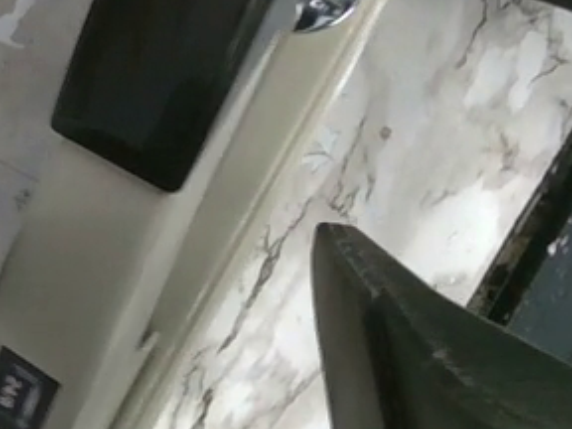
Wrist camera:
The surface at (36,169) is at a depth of 18.7 cm.
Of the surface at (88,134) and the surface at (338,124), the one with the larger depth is the surface at (338,124).
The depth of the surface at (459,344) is 9.6 cm.
